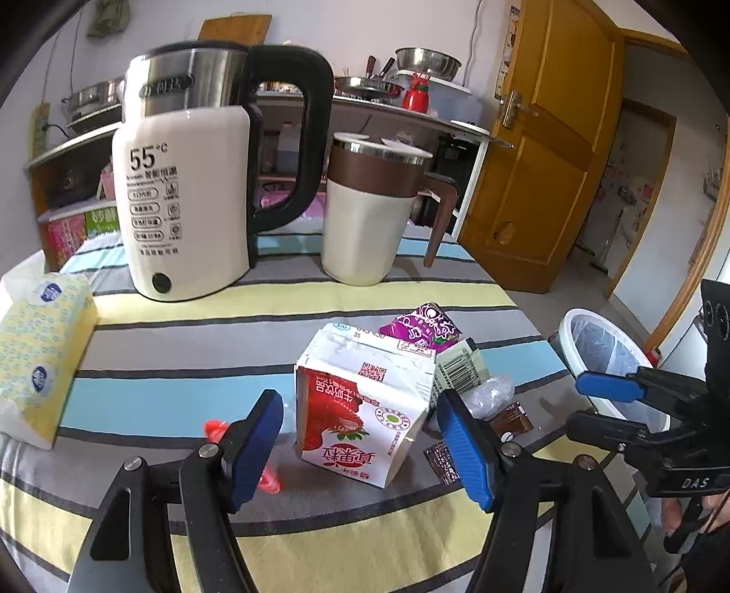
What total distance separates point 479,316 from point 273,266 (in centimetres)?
22.0

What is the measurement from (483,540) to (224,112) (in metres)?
0.33

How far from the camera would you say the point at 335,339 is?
112 millimetres

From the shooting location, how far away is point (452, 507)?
0.394ft

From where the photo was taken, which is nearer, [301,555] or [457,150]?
[301,555]

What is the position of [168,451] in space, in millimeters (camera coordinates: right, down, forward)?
(-112, 85, 112)

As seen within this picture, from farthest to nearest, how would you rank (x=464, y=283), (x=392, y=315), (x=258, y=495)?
(x=464, y=283)
(x=392, y=315)
(x=258, y=495)

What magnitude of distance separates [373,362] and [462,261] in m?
0.31

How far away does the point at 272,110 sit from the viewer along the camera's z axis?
91.6 centimetres

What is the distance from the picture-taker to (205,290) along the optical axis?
0.22 meters

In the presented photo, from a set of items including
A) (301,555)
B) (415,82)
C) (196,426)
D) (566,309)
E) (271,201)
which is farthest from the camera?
(566,309)

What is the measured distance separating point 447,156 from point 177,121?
49.25 inches

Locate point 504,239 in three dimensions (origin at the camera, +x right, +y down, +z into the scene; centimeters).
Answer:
(67.8, -28.6, 123.9)

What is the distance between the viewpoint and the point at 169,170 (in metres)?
0.15

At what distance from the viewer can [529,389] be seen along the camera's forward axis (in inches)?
8.05

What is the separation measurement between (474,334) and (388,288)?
3.81 inches

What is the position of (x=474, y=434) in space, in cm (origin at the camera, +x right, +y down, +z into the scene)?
(3.7, 4.5, 8.0)

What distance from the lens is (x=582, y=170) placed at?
3.375 feet

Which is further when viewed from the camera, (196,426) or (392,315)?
(392,315)

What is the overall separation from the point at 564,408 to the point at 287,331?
0.824 ft

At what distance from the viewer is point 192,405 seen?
142mm

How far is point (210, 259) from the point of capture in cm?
21.4

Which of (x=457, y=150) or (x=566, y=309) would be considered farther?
(x=566, y=309)
